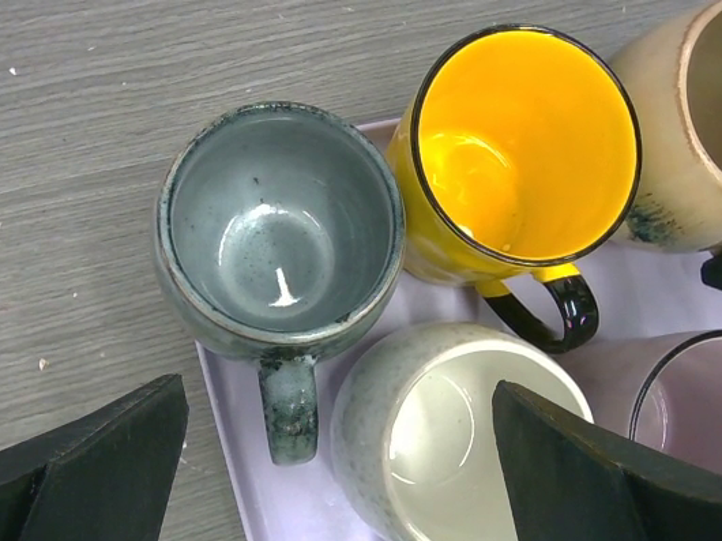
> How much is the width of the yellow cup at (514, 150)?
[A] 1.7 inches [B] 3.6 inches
[B]
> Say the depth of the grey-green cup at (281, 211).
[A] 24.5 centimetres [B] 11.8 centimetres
[A]
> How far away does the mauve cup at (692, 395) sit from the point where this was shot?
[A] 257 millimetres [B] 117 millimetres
[A]
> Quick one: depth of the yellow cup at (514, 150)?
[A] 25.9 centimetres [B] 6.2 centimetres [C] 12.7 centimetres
[A]
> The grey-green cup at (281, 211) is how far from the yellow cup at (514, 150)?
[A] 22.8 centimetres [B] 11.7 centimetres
[B]
